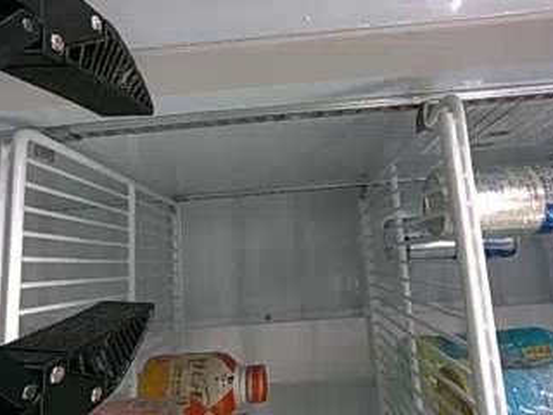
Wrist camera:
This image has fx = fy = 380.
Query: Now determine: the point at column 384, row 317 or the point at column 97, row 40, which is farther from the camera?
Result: point at column 384, row 317
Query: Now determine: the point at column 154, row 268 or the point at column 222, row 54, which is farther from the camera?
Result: point at column 154, row 268
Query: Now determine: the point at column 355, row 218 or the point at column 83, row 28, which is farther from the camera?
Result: point at column 355, row 218
